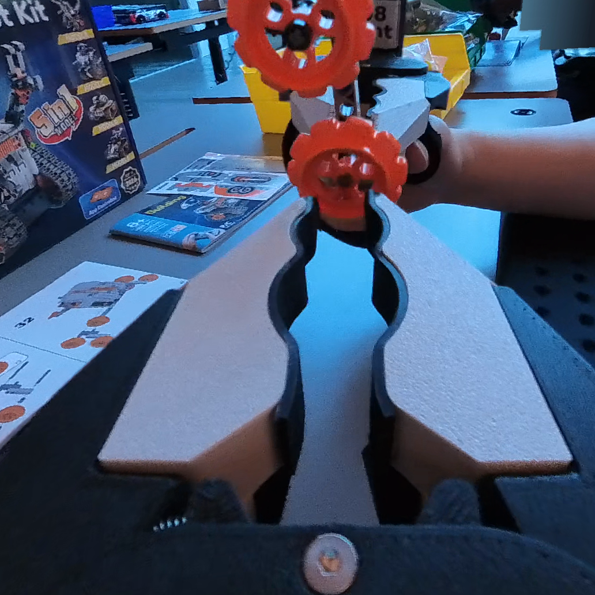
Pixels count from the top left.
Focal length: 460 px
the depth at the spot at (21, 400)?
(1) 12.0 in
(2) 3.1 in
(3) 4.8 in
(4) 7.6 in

(1)

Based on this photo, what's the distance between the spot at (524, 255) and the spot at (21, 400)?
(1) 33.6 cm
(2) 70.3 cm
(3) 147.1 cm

(1)

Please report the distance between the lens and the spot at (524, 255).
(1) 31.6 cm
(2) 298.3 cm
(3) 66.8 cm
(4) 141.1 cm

(1)

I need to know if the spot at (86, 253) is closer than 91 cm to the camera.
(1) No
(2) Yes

(2)

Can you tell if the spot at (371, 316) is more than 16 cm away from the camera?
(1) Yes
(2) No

(1)

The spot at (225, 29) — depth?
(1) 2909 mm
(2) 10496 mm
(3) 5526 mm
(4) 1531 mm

(1)

